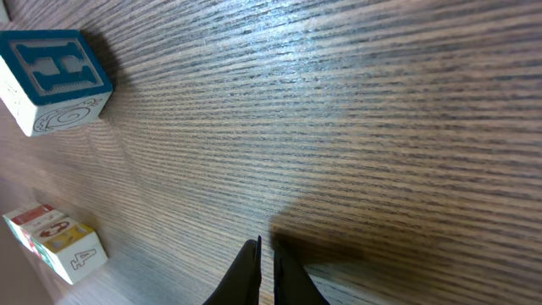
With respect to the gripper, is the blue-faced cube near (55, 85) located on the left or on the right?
left

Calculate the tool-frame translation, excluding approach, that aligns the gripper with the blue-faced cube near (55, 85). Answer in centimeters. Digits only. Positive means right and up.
[-8.0, 5.1]

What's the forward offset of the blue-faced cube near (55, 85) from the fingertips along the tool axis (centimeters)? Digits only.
3.1

